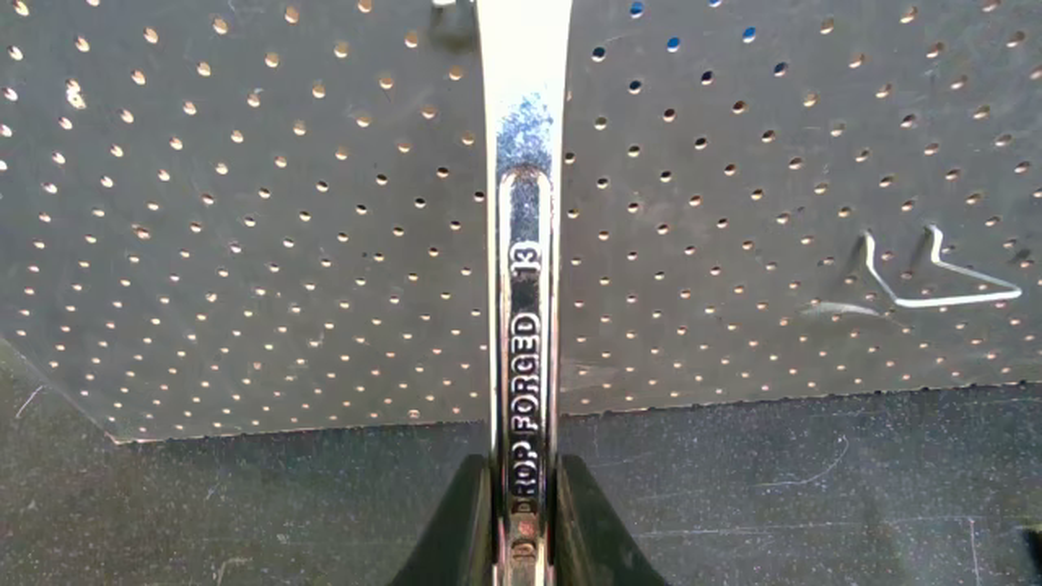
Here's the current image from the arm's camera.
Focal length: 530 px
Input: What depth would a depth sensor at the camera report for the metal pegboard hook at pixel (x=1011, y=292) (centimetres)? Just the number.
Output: 25.2
